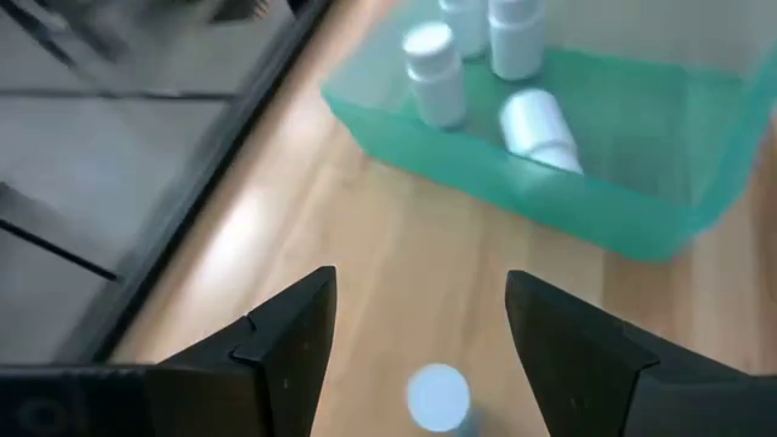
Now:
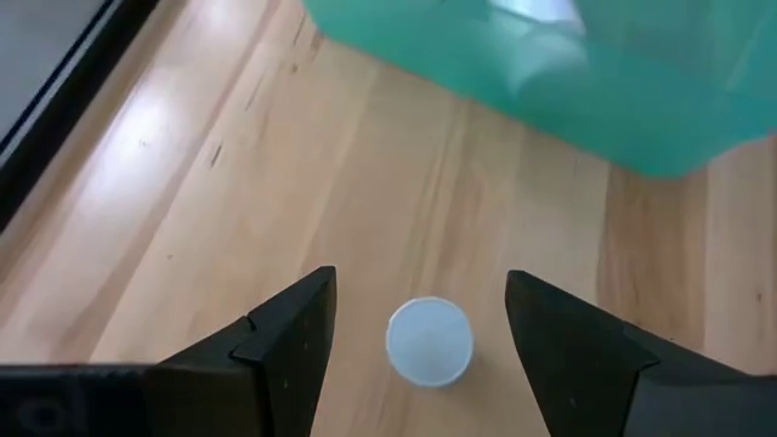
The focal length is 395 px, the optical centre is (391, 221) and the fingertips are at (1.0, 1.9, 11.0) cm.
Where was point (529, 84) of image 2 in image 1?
[534, 187]
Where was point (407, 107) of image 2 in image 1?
[437, 211]
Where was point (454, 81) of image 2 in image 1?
[473, 189]
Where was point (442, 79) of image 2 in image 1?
[464, 187]
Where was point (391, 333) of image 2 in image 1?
[412, 388]
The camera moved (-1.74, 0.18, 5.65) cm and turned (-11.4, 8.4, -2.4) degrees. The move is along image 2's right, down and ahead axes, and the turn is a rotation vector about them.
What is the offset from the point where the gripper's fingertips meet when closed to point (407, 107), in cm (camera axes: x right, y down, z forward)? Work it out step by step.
In image 1: (437, 211)
Lens distortion: small
Corrected for the turn = (437, 211) rotated by (11.4, -8.4, 2.4) degrees = (381, 132)
Shift in x = 381 - 407 = -26 px
Pixels from centre = 381 - 391 = -10 px
Depth = (focal length * move right - pixels from centre * move ahead) / shift = (395 * (-1.74) - (-10) * 5.65) / (-26) = (-687.3 - (-56.5)) / (-26) = -630.8 / (-26) = 24.3 cm
Right of the camera = (x - centre x) * depth / focal length = (407 - 391) * 24.3 / 395 = 1.0 cm
Down from the camera = (y - centre y) * depth / focal length = (107 - 221) * 24.3 / 395 = -7.0 cm
From the fingertips = (right, down, depth) - fingertips = (1.0, -7.0, 24.3) - (1.0, 1.9, 11.0) = (0.0, -8.9, 13.3) cm
Is that point where the fingertips would close? no
